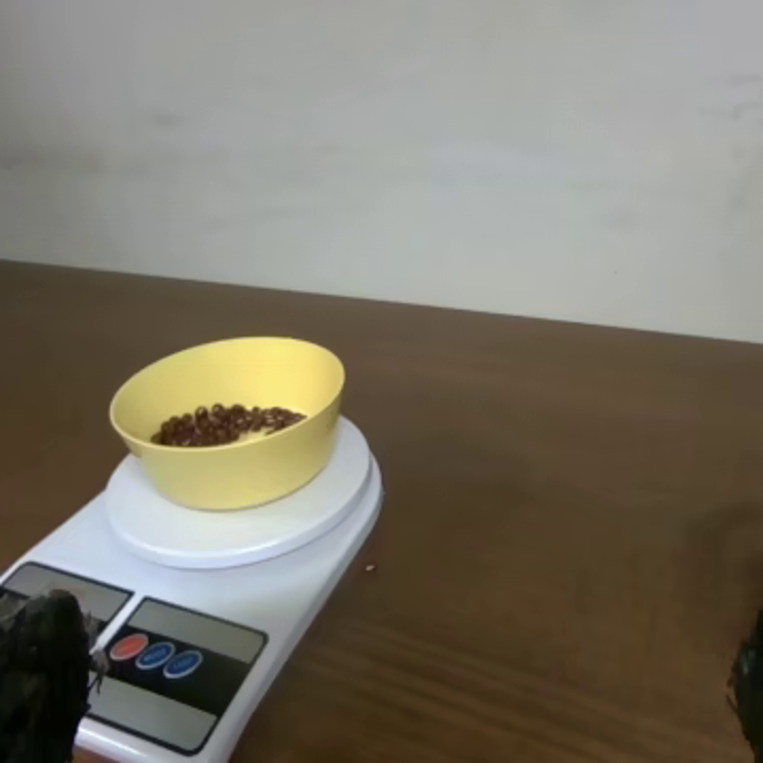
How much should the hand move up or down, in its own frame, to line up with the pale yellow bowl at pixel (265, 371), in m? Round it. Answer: The gripper should go 0.09 m down.
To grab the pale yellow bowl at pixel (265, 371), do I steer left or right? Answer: Easy: left.
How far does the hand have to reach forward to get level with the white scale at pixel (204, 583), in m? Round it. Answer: Roughly 0.18 m ahead of the tips.
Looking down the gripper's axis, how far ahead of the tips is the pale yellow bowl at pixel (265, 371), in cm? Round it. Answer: 30 cm more.
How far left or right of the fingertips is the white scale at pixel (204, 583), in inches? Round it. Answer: My estimate is 4 in left.
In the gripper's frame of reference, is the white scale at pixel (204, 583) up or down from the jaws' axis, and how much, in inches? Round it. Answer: Go 6 in down.
